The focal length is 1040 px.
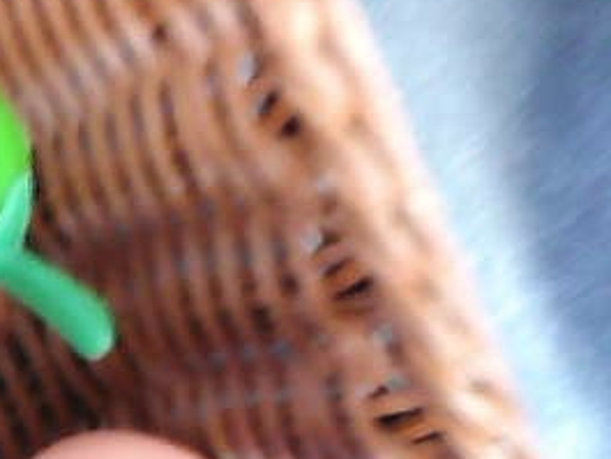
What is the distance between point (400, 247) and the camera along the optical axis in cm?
12.7

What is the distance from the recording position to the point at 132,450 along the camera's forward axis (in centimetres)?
13.4

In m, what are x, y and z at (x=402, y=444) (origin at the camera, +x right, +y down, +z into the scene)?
(0.013, 0.028, 0.135)

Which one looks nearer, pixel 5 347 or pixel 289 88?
pixel 289 88

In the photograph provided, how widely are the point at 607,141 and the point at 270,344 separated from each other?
0.12 m

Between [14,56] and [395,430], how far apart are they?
0.07 m

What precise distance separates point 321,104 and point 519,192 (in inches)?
4.05

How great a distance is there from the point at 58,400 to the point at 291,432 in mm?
39

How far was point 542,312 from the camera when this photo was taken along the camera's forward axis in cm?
21.9

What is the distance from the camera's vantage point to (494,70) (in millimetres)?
215

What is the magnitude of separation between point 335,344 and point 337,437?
14 mm

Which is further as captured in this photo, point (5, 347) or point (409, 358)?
point (5, 347)

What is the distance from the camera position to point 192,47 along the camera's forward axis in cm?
12.8

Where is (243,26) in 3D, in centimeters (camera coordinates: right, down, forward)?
(-0.7, -2.4, 12.5)

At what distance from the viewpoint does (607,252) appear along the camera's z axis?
0.23m

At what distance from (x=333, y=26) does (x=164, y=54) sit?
0.02 m

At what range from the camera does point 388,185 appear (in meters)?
0.13

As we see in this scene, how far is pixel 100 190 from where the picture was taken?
5.64 inches

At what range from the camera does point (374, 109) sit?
126 mm

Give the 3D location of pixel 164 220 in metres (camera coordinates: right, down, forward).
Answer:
(-0.019, -0.001, 0.139)

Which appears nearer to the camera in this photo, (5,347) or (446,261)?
(446,261)
